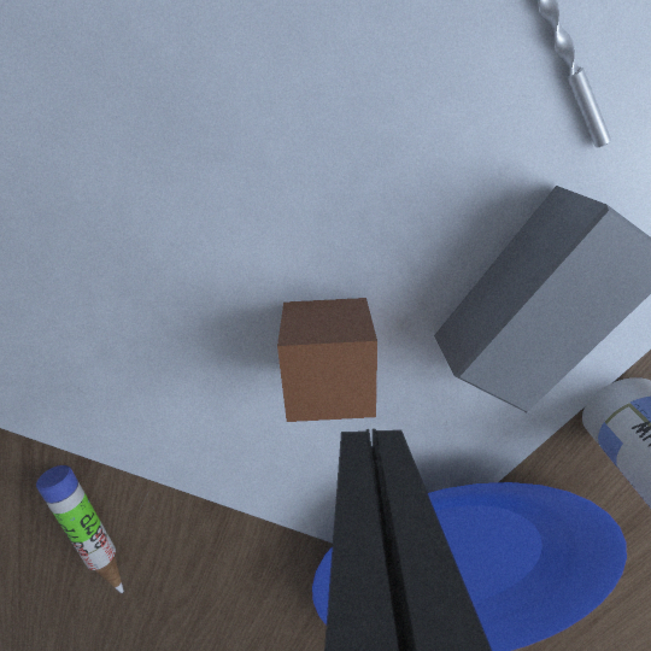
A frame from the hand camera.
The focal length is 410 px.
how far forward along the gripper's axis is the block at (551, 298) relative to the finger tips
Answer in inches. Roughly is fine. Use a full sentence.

Along the gripper's pointing direction, the block at (551, 298) lies ahead of the fingertips by 2 inches.

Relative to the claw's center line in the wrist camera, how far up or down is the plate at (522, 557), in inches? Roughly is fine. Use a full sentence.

In the wrist view, the vertical jog that puts the tool tip in line with the plate at (522, 557) is 8 inches down.

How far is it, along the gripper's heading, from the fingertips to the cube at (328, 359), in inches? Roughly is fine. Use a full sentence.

The approach-axis offset between the TCP and the cube at (328, 359) is 2 inches.

